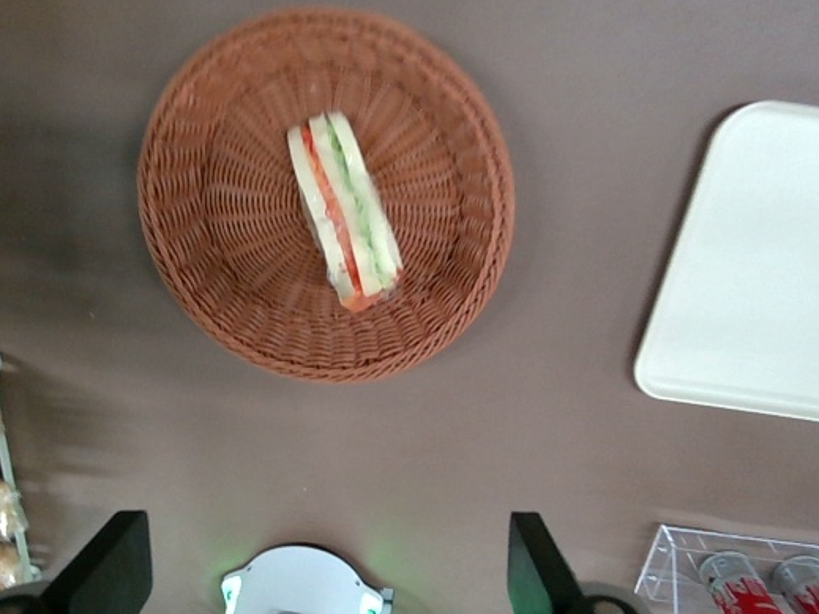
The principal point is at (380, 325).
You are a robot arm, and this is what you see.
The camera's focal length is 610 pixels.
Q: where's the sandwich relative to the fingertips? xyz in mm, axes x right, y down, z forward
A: [-13, -133, 273]
